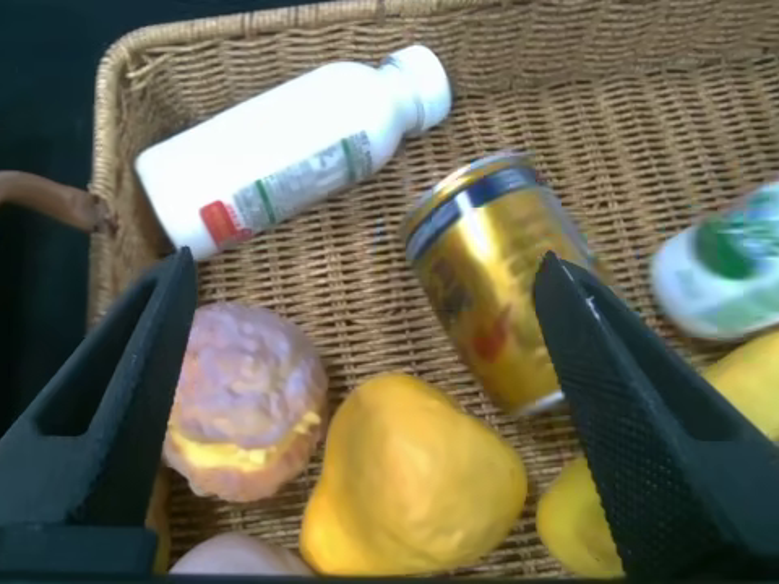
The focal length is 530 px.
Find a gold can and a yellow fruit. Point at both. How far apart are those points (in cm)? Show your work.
Gold can: pixel (499, 300), depth ≈ 19.8 cm
Yellow fruit: pixel (409, 477), depth ≈ 17.1 cm
Difference in the image plane ≈ 6.9 cm
Depth difference = 19.8 − 17.1 = 2.7 cm
Total distance = √(difference in the image plane² + depth difference²) = √(6.9² + 2.7²) = 7.4 cm
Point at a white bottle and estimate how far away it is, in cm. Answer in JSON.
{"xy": [294, 146], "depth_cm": 23.7}
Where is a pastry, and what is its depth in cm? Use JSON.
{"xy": [242, 398], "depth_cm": 18.9}
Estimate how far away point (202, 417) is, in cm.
18.8
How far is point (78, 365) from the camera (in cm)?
8.8
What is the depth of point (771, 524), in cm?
6.5
